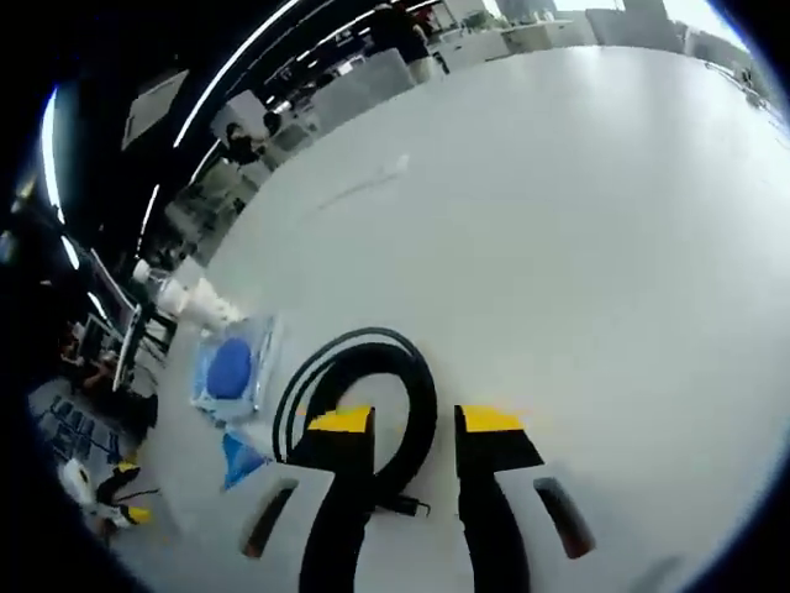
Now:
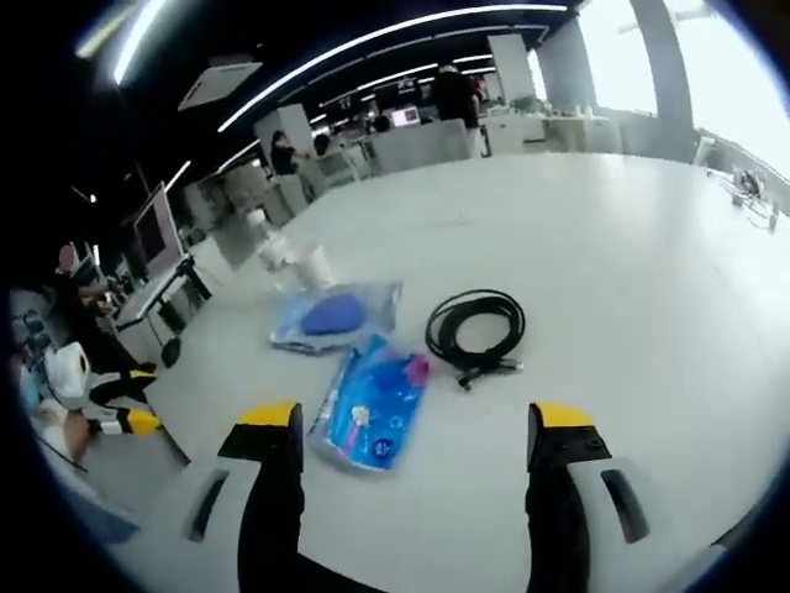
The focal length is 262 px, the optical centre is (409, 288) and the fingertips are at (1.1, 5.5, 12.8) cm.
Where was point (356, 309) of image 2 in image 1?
[245, 359]
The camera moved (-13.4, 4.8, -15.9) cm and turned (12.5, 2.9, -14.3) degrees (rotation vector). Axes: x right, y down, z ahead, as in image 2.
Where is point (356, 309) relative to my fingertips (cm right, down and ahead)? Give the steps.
Match in image 1: (245, 359)
Lens distortion: too large to triangulate
Depth by eye ~ 36.3 cm
Right of the camera ~ -7.6 cm
Down from the camera ~ 2.9 cm
Offset = (right, down, depth) - fingertips = (-7.6, 2.9, 36.3) - (1.1, 5.5, 12.8) = (-8.7, -2.6, 23.5) cm
Between the fingers? no
